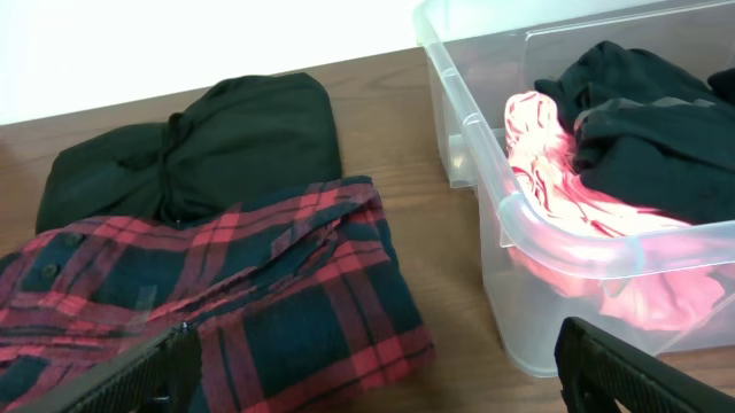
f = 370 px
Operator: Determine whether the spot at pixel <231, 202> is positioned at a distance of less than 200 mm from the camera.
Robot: No
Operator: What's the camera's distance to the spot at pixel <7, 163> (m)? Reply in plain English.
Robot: From where the picture was taken, the spot at pixel <7, 163> is about 0.484 m away.
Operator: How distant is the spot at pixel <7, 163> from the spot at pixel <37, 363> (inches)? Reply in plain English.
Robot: The distance from the spot at pixel <37, 363> to the spot at pixel <7, 163> is 16.4 in.
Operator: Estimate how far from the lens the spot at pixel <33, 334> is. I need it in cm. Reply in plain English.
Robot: From where the picture was taken, the spot at pixel <33, 334> is about 22.7 cm away.
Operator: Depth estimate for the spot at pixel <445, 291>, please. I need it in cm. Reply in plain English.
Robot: In camera coordinates, the spot at pixel <445, 291> has a depth of 26.3 cm.
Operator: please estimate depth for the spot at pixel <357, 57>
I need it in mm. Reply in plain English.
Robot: The spot at pixel <357, 57> lies at roughly 573 mm from the camera.
